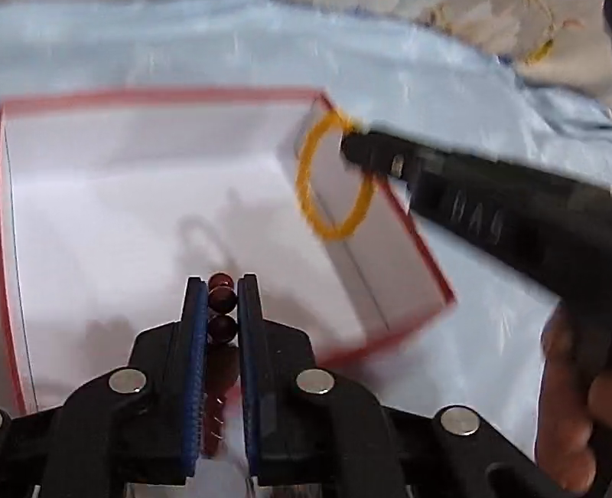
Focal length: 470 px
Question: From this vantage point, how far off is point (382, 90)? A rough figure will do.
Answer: approximately 17 inches

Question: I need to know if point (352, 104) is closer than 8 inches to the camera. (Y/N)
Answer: N

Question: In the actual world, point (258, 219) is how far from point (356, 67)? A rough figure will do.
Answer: approximately 8 inches

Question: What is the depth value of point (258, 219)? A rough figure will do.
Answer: approximately 13 inches

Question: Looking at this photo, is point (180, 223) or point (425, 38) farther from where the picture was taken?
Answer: point (425, 38)

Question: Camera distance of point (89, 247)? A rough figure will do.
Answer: approximately 10 inches

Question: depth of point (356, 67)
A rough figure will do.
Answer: approximately 17 inches

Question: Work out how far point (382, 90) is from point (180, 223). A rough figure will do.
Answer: approximately 10 inches

